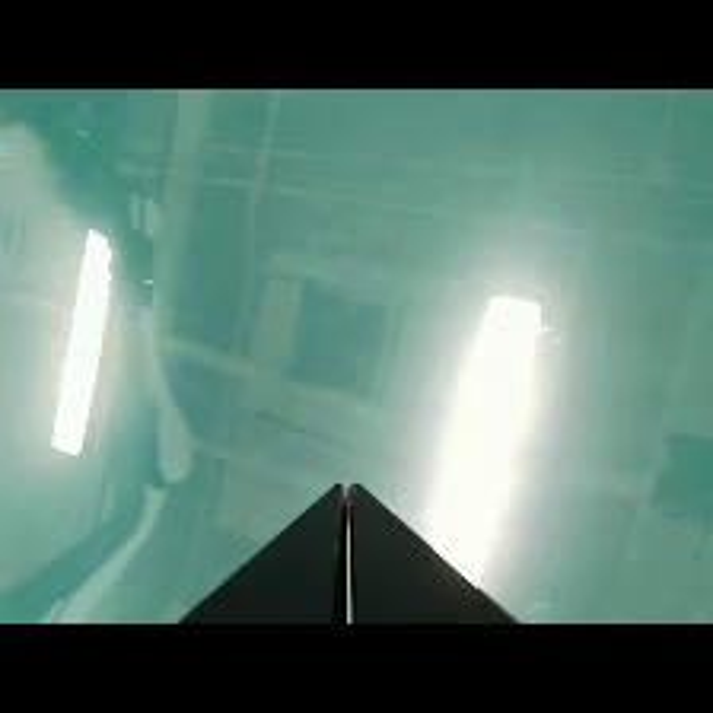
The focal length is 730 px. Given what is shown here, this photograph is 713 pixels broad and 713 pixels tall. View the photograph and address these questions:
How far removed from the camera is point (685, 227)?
314 mm

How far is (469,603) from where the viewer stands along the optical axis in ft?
0.350

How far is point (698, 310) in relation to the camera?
1.021ft

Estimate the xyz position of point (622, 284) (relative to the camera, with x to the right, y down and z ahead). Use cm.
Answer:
(14.0, -5.0, 32.7)

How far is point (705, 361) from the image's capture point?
1.015ft

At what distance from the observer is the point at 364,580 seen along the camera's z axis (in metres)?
0.122

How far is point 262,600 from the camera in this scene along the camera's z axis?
11.0 centimetres

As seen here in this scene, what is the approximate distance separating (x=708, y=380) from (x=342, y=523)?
233 millimetres

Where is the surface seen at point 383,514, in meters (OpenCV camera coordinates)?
(0.015, 0.024, 0.147)

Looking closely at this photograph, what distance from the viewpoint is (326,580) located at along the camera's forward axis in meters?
0.126

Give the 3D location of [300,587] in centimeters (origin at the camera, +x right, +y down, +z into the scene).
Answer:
(-0.1, 3.0, 11.5)

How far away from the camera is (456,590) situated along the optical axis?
0.111 metres

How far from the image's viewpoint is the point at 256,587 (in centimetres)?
11.5

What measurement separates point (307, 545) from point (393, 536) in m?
0.016
